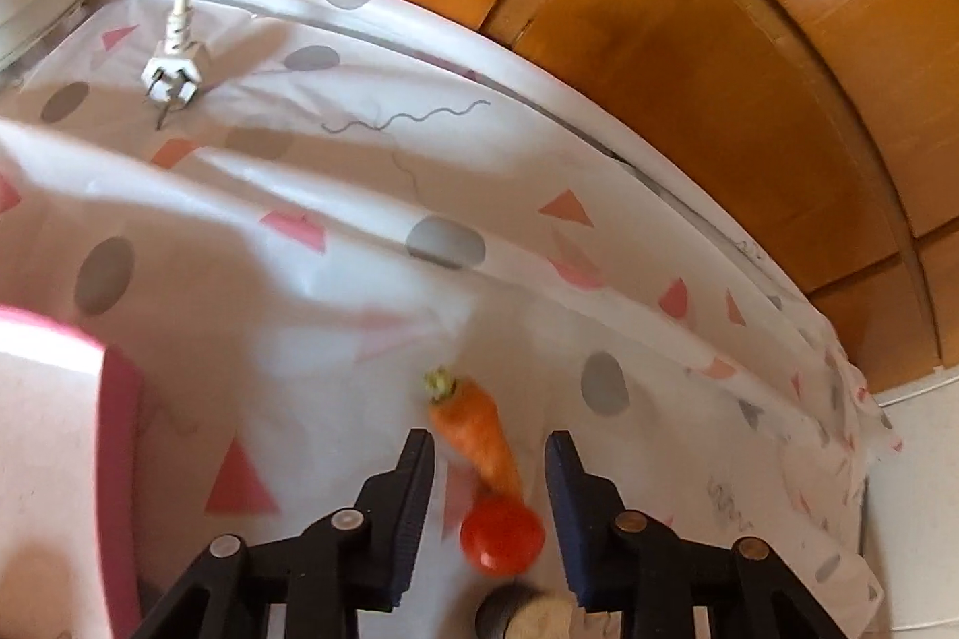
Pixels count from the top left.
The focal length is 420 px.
From this vantage point, how far off is the red tomato? 0.127 meters
What is the maximum extent of the carrot? 0.050 meters
What depth does the camera see the cut dark fruit at? 0.116 meters
Would you mind estimating how wide the carrot is? 0.020 meters
